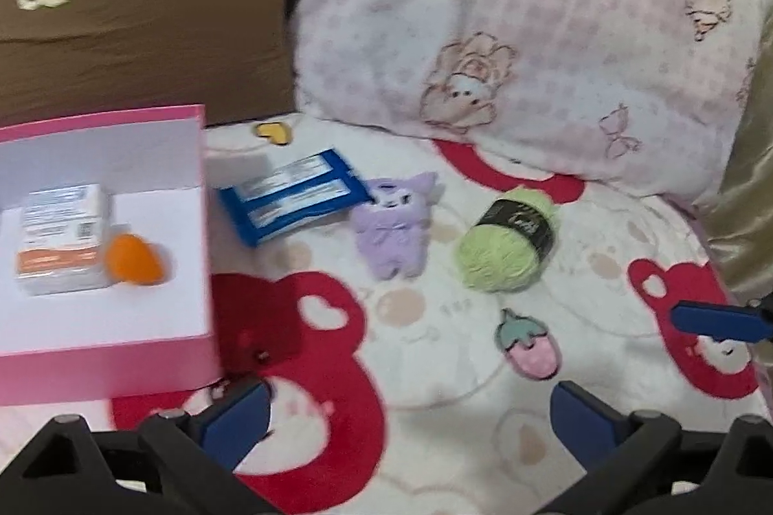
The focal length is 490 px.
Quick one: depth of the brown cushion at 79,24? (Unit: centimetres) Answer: 32.9 centimetres
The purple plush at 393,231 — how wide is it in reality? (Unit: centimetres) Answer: 7.9 centimetres
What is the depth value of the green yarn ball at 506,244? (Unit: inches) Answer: 17.4 inches
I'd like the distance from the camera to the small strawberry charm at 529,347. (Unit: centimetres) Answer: 47.1 centimetres
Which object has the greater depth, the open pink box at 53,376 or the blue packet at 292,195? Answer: the blue packet
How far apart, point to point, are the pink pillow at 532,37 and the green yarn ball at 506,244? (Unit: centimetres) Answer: 24.9 centimetres
